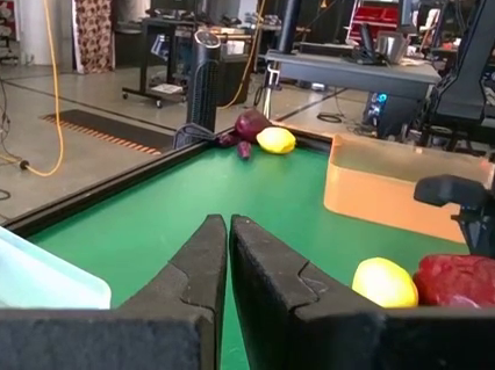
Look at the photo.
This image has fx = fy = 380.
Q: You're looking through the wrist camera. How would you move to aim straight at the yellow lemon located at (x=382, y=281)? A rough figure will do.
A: Right by 15 cm; down by 14 cm
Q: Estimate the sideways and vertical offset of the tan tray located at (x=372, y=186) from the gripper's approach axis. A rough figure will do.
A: Right by 22 cm; down by 14 cm
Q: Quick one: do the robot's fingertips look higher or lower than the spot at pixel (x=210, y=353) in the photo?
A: Higher
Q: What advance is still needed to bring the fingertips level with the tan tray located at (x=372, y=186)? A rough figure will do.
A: Roughly 36 cm
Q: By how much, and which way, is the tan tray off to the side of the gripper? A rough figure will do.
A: Right by 22 cm
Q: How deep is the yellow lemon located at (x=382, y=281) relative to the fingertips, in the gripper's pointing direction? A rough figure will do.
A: Roughly 16 cm
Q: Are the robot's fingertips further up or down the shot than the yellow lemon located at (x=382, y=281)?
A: Up
